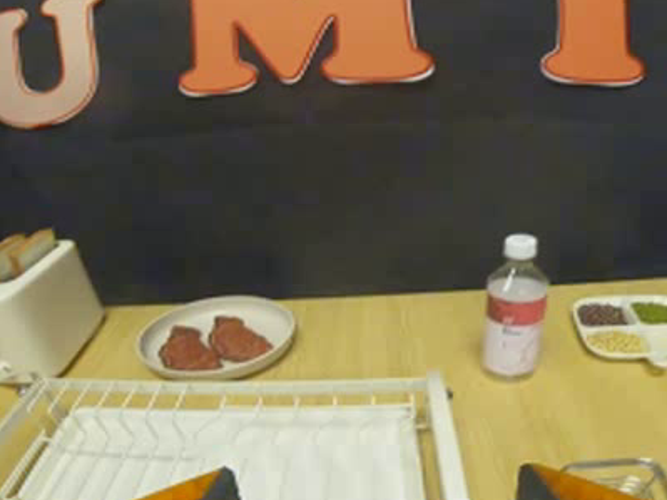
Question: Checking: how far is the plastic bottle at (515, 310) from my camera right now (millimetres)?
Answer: 491 mm

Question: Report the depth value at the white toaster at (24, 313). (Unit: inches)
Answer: 22.3 in

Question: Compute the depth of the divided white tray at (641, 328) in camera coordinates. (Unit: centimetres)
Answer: 56.9 cm

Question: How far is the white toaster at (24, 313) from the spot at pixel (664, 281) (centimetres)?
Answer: 87.4 cm

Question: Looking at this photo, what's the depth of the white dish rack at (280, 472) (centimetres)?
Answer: 43.5 cm

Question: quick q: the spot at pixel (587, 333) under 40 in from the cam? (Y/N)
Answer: Y

